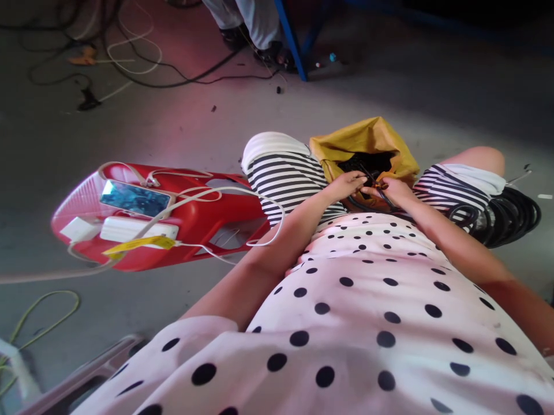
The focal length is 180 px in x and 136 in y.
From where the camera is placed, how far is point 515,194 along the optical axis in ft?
1.765

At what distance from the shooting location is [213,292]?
26.2 cm

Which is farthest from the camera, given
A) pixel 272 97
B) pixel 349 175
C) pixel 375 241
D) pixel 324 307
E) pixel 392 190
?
pixel 272 97

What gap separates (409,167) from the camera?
51.9cm

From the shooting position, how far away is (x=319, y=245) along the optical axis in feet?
1.033

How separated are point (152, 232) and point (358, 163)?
0.697 metres

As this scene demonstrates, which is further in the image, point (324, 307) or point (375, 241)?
point (375, 241)

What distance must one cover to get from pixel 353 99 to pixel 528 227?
1227 mm

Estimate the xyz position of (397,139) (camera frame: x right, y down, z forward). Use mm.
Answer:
(390, -307, 515)

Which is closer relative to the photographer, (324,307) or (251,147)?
(324,307)

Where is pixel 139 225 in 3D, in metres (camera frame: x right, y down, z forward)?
(-0.274, 0.051, 0.528)

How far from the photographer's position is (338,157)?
2.221 ft

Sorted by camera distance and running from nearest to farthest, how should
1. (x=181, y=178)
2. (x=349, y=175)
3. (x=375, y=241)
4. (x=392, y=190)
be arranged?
(x=375, y=241) < (x=392, y=190) < (x=349, y=175) < (x=181, y=178)

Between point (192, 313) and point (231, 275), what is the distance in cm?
6.1

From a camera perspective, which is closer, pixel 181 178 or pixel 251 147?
pixel 251 147

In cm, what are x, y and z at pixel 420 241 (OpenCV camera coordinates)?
(23.6, 7.8, 25.2)

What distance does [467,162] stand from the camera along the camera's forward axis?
0.293 m

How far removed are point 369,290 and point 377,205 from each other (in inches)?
20.00

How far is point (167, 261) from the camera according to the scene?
584 millimetres

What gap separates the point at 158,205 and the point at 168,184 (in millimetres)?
74

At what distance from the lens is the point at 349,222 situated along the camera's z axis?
0.326 metres

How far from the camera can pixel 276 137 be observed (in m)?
0.415

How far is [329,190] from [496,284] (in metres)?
0.342
